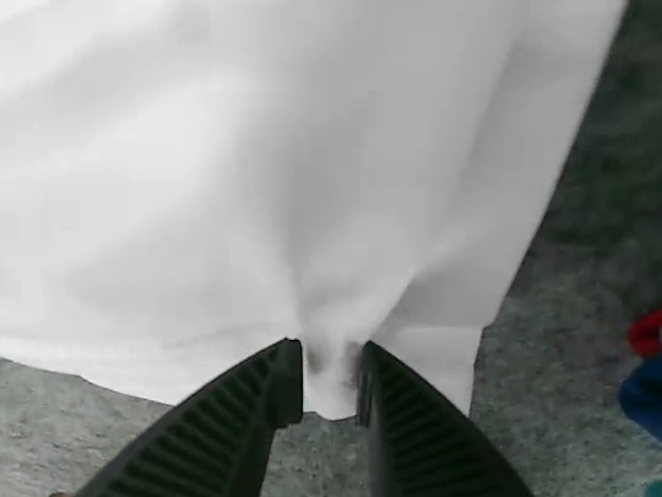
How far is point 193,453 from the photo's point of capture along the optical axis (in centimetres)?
9.2

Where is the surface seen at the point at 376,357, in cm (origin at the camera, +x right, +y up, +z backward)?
(1.0, -2.4, -11.8)

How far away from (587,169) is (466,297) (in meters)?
0.04

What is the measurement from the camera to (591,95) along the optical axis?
0.09m

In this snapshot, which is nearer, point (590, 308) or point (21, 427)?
point (590, 308)

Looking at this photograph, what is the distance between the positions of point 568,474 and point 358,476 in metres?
0.06

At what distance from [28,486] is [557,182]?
0.22 metres

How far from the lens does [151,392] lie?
0.15 meters

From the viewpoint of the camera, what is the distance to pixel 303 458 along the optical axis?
0.573ft

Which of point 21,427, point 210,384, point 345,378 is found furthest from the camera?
point 21,427

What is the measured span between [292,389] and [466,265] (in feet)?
0.15

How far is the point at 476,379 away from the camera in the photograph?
0.14m

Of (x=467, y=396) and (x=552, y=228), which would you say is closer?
(x=552, y=228)

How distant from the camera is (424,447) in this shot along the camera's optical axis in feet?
0.31

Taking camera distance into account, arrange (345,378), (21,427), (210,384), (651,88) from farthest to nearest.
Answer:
1. (21,427)
2. (345,378)
3. (210,384)
4. (651,88)

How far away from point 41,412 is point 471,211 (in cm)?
14.7

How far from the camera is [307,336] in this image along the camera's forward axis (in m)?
0.13

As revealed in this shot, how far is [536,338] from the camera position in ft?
0.41

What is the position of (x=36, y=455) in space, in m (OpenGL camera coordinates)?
(-0.104, -0.073, -0.195)

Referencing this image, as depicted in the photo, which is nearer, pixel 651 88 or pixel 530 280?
pixel 651 88

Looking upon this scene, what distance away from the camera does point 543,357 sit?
0.13 metres

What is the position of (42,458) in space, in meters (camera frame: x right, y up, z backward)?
(-0.102, -0.074, -0.195)
